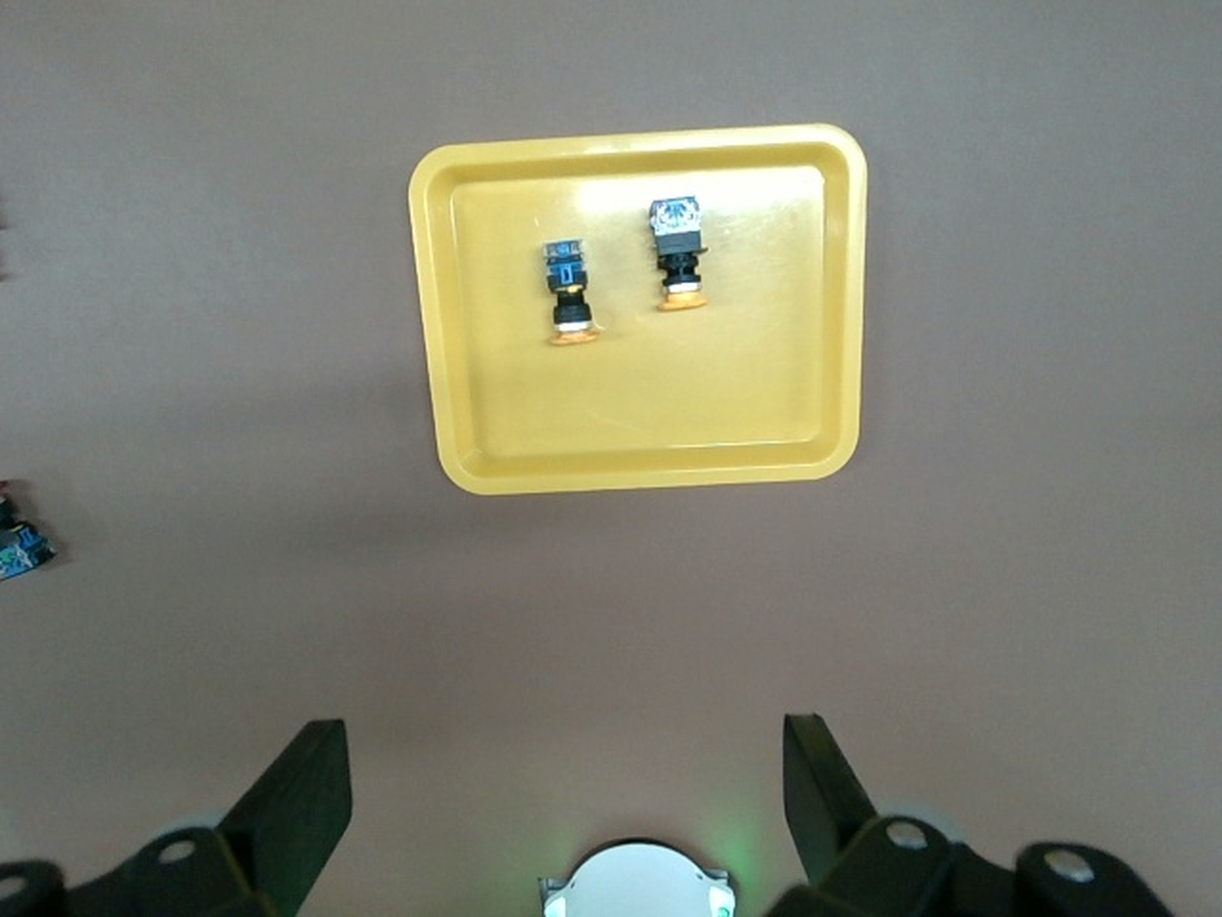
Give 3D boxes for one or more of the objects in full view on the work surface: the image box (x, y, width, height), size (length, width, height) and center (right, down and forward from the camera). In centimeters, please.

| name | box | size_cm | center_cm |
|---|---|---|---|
| yellow plastic tray | [409, 124, 458, 371] | [32.9, 26.0, 2.4] | [2.4, -10.8, 56.9] |

